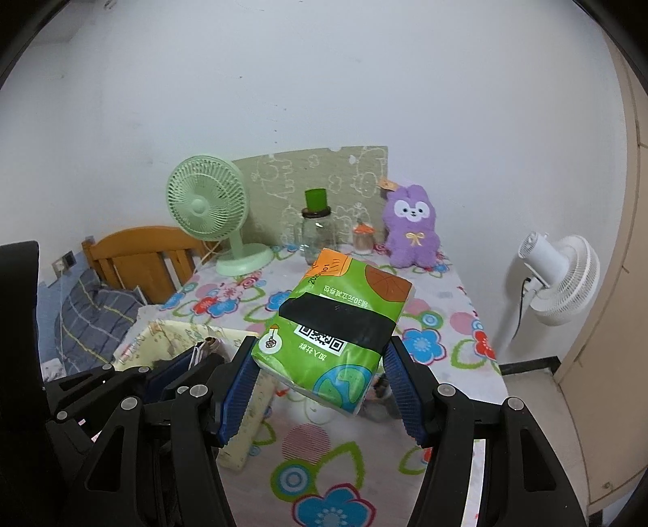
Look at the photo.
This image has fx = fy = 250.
1. Is the surface at [296, 85] or is the surface at [418, 356] the farther one from the camera?
the surface at [296, 85]
2. Need the closer of the surface at [476, 244] and the surface at [316, 221] to the camera.
the surface at [316, 221]
3. Does the surface at [302, 95] appear closer to the camera than the surface at [271, 177] in this picture?
yes
4. What's the range from the camera to the surface at [262, 166], in m?
~0.653 metres
5. What is the true 3D distance from the surface at [302, 95] to the surface at [476, 244], in m?
~0.664 metres
